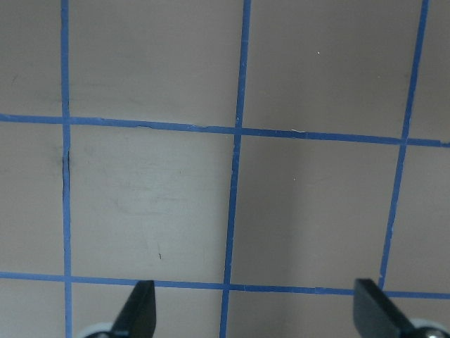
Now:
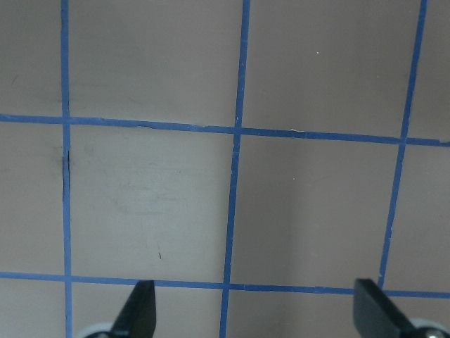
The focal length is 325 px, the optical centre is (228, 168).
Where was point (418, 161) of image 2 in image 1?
[419, 162]
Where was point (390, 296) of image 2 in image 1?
[391, 297]
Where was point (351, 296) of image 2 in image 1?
[352, 296]
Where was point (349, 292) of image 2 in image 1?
[349, 293]
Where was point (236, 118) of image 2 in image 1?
[237, 119]
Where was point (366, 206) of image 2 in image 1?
[367, 207]
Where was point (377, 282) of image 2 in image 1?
[377, 282]
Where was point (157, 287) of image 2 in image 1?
[157, 287]
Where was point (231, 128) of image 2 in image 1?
[232, 128]
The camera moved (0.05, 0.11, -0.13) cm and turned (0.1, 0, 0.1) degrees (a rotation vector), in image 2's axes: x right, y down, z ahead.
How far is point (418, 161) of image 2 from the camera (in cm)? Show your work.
In image 1: (419, 162)
Lens distortion: small
Corrected for the turn = (419, 162) rotated by (-0.1, 0, -0.1) degrees = (419, 162)
Parallax in x = 419 − 418 = 1 px, too small to triangulate
Estimated depth ≈ 47.7 cm
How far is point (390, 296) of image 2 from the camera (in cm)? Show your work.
In image 1: (391, 297)
Lens distortion: small
Corrected for the turn = (391, 297) rotated by (-0.1, 0, -0.1) degrees = (391, 297)
Parallax in x = 391 − 390 = 1 px, too small to triangulate
Estimated depth ≈ 51.2 cm
